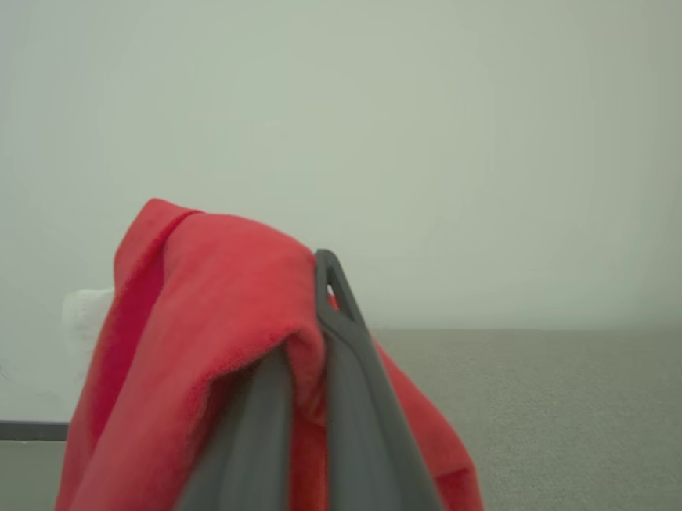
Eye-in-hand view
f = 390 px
Need the farther of point x=615, y=316 and point x=25, y=353 from the camera.
1. point x=25, y=353 2. point x=615, y=316

2. point x=615, y=316

Check: point x=675, y=384 nearer than 8 in to camera?
1. No 2. Yes

1. No

Which object lies further away from the lens, point x=424, y=270 or point x=279, y=1?
1. point x=279, y=1 2. point x=424, y=270

2. point x=424, y=270

